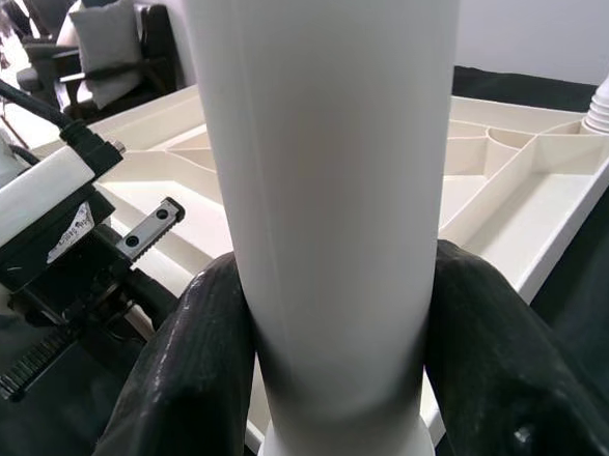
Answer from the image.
Find the depth of the point at x=306, y=303. Roughly is fine.

6 cm

which one is more distant the point at x=602, y=181 or the leg near x=323, y=186

the point at x=602, y=181

Camera-to-point at x=405, y=323 range? Roughly is fine.

7 cm

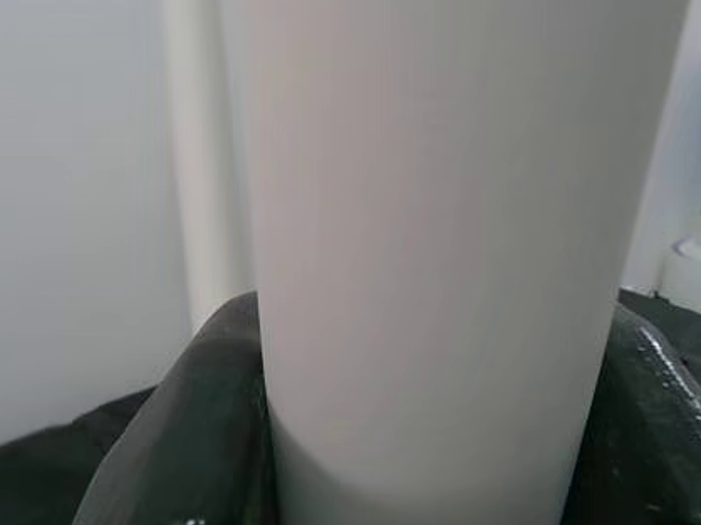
Find the depth of the tube near x=443, y=193. Roughly is fine.

5 cm

which one is more distant the point at x=332, y=269 or the point at x=683, y=260

the point at x=683, y=260

Camera-to-point at x=567, y=436 range? Roughly is fine.

6 cm

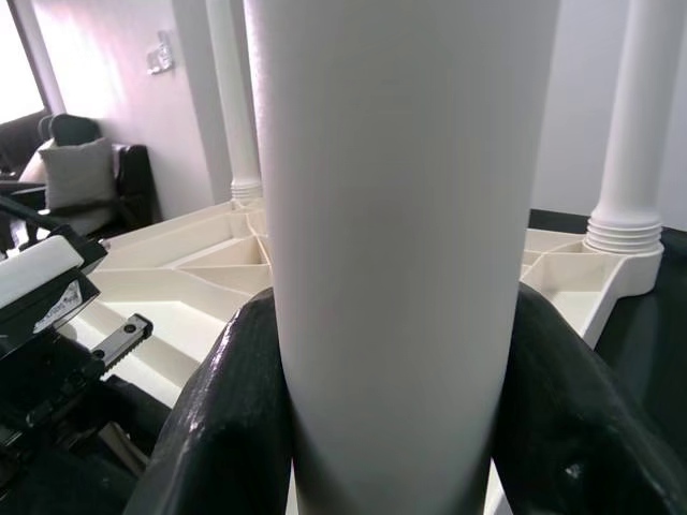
Find the depth of the leg near x=397, y=246. Roughly is fine.

5 cm

which one is more distant the point at x=547, y=348 or the point at x=632, y=239

the point at x=632, y=239

Camera-to-point at x=86, y=424 range? Roughly is fine.

19 cm

